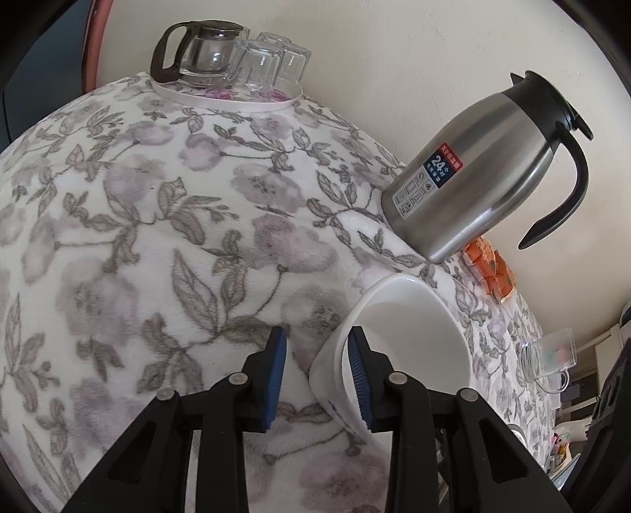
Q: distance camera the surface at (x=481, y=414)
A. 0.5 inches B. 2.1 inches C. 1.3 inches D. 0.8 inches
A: B
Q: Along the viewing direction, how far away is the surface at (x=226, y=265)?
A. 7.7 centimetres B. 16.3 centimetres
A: B
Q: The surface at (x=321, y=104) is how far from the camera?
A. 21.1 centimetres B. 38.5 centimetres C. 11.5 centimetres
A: B
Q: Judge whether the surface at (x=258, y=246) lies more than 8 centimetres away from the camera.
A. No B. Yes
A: B
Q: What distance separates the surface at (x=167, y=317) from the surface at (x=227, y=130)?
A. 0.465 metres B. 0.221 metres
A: B
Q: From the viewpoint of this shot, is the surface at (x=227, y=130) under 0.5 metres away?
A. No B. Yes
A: B
